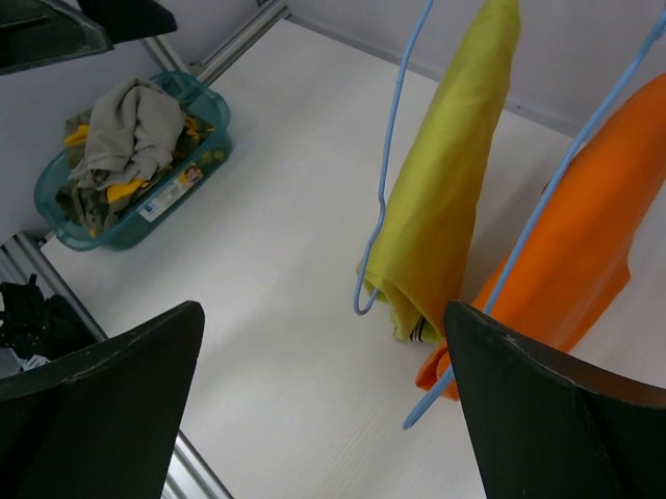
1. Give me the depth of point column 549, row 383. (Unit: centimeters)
about 7.9cm
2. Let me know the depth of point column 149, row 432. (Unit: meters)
about 0.105m
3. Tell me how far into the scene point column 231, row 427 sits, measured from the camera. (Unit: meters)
about 0.552m
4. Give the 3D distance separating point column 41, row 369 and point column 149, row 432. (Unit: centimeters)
about 3.2cm
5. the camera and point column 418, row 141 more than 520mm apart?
no
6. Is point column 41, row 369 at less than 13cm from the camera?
yes
